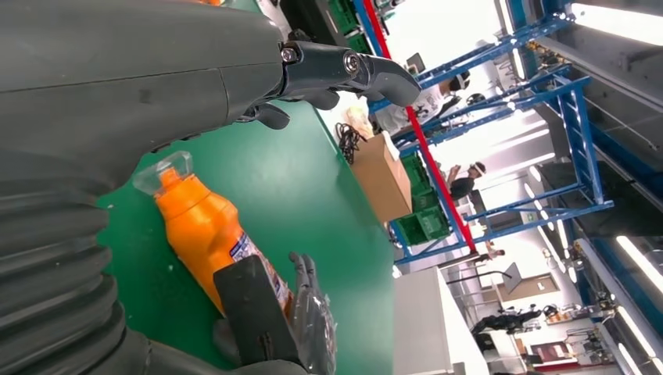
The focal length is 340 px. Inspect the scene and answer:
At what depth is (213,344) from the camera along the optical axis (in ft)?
1.229

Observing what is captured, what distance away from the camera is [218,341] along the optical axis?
374mm

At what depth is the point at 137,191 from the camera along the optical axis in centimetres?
35.8
